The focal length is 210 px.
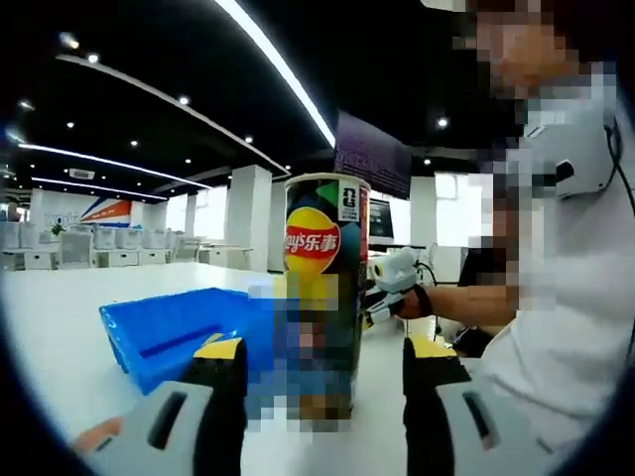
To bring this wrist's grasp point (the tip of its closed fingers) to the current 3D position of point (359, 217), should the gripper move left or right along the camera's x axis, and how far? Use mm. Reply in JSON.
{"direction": "right", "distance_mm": 26}

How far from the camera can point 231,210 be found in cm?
430.6

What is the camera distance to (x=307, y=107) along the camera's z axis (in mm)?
2214

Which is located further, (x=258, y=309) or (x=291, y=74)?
(x=291, y=74)

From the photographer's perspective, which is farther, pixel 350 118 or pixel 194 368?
pixel 350 118

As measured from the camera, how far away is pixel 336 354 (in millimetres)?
132

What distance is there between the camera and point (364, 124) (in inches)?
37.88

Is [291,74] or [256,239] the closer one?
[291,74]

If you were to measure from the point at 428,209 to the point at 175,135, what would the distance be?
17.949 ft

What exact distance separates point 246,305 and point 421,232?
455.0cm

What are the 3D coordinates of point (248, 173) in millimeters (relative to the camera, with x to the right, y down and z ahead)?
(-1689, -1525, 4259)

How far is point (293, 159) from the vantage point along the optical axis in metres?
4.449

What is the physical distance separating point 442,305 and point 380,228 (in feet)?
2.616

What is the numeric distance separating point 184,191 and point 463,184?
7758 millimetres

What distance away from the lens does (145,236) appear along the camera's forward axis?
1.785m

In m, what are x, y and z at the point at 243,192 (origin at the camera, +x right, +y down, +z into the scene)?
(-1.768, -1.065, 4.244)

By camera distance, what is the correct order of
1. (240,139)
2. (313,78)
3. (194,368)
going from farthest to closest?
(240,139)
(313,78)
(194,368)

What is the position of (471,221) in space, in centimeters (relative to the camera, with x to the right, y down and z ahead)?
(335.3, -45.5, 388.9)

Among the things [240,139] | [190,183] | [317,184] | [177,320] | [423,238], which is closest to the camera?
[317,184]

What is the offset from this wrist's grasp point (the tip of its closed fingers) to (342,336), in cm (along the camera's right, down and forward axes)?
(1.5, 1.5, 0.9)

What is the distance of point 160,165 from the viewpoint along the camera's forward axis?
12.393ft

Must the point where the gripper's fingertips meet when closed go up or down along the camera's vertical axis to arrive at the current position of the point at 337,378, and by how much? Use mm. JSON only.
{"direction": "down", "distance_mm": 52}

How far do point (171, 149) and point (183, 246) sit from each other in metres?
2.643

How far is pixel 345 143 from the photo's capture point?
912 millimetres

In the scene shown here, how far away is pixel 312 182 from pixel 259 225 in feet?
14.620

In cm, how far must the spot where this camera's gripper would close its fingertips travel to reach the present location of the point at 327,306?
1.2

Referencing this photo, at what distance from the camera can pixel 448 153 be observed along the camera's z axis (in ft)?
11.330
